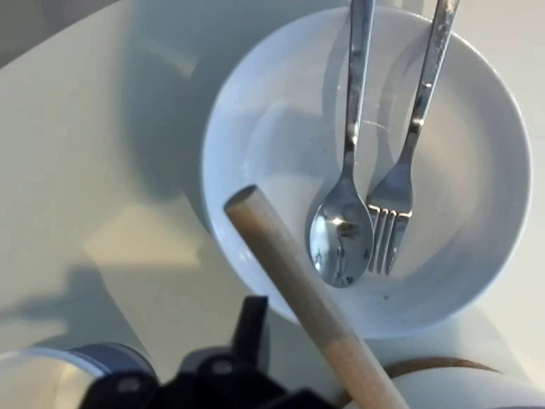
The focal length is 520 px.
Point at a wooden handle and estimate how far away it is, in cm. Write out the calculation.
Location: (315, 314)
Endpoints: (302, 327), (334, 305)
Span in the image = √((334 − 302)² + (327 − 305)²) = 39 px
True span ≈ 1.2 cm
Distance from the camera = focal length × true span / span in the image = 520 × 1.2 / 39 = 16.0 cm
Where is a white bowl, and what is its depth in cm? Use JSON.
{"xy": [470, 171], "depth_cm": 31.3}
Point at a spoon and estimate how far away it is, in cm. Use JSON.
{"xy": [341, 245], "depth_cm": 30.7}
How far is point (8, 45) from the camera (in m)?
0.961
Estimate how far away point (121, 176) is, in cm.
31.5
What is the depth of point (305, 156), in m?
0.313
